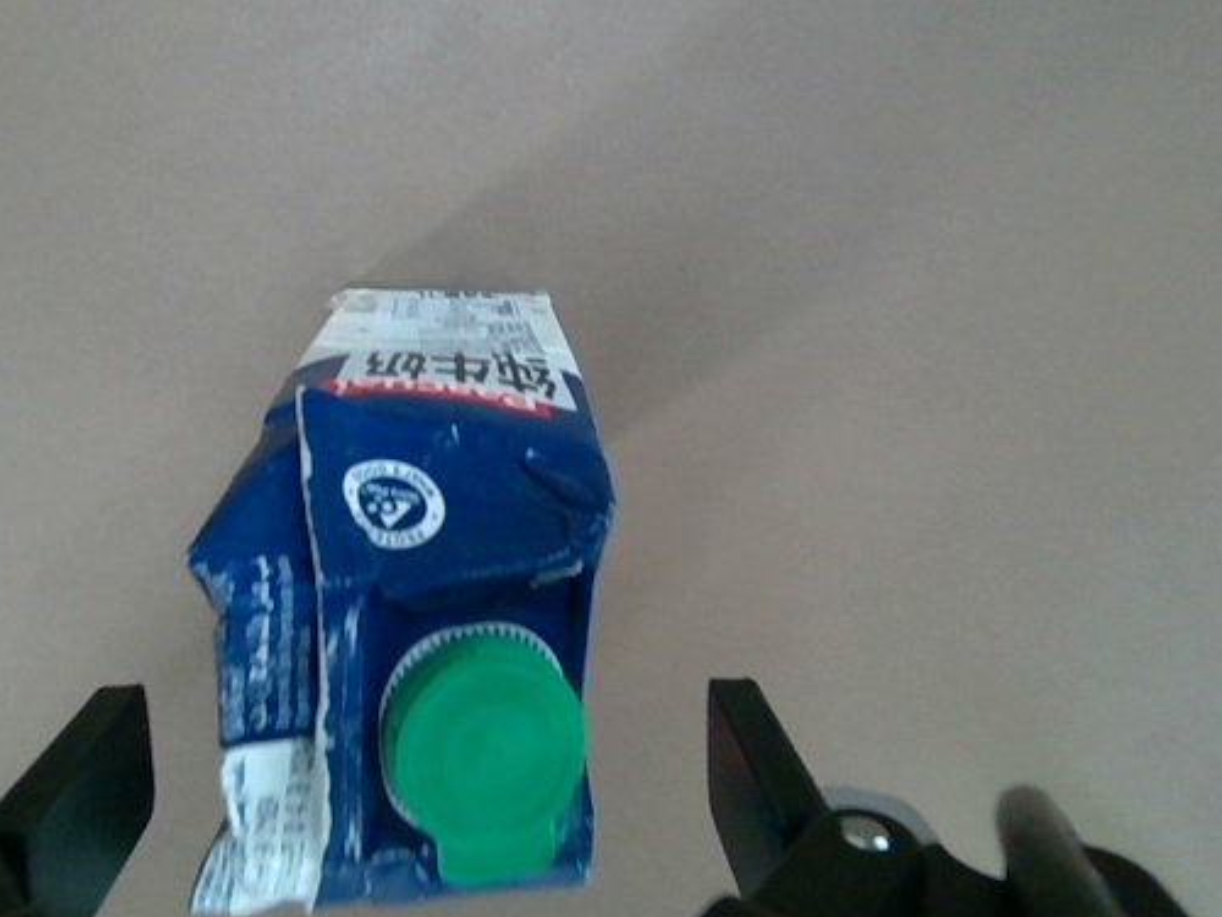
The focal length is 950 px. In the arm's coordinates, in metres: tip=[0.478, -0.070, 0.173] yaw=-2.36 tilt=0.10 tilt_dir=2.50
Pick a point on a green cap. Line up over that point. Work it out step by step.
Green cap: at (482, 717)
Going straight down, the gripper lands at: (429, 697)
Gap right in the picture ≈ 0.009 m
Gap up in the picture ≈ 0.008 m, after correcting for the viewing angle (in raw pixels, the point is below the landing spot)
Picture right, in the arm's axes = (cos(yaw), sin(yaw)) = (cos(-2.36), sin(-2.36)) = (-0.710, -0.704)
Picture up, in the arm's axes = (-sin(yaw), cos(yaw)) = (0.704, -0.710)
Move = gap right · picture right + gap up · picture up = 0.009 · (-0.710, -0.704) + 0.008 · (0.704, -0.710) = (-0.001, -0.012) m
New position = tip + move = (0.478, -0.070) + (-0.001, -0.012) = (0.477, -0.082) m
Length of the move = √((-0.001)² + (-0.012)²) = 0.012 m
Lined up before the move (within 0.02 m)? 0.012 < 0.02, so yes
